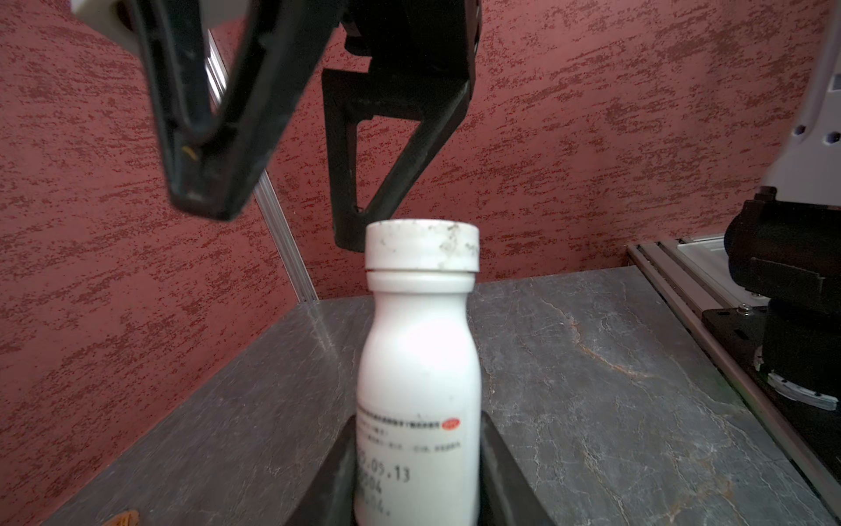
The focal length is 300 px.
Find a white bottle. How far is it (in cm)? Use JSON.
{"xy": [418, 389], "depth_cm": 6.7}
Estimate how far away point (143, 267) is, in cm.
47.8
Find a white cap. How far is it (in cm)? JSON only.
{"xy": [404, 243], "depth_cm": 7.0}
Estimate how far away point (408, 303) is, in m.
0.07
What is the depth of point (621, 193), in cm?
50.3
